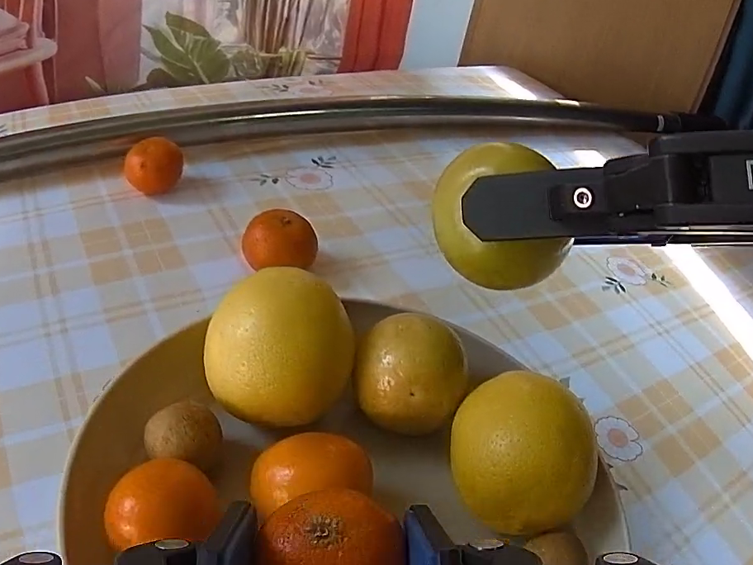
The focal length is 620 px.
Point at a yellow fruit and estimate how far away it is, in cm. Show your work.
Pixel: (280, 343)
Opposite edges: (279, 267), (279, 426)
Size in the image = 426 − 267 = 159 px
Physical size ≈ 5.8 cm
Distance from the camera = focal length × physical size / size in the image = 620 × 5.8 / 159 = 22.6 cm
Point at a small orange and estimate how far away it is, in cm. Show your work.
Pixel: (307, 462)
Opposite edges: (249, 486), (367, 454)
Size in the image = √((367 − 249)² + (486 − 454)²) = 122 px
Physical size ≈ 3.8 cm
Distance from the camera = focal length × physical size / size in the image = 620 × 3.8 / 122 = 19.3 cm
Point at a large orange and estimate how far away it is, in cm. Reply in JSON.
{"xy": [330, 555], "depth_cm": 12.6}
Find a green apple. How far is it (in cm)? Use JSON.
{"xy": [495, 264], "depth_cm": 18.0}
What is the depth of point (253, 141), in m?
0.411
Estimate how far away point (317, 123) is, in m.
0.420
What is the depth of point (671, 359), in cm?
31.6
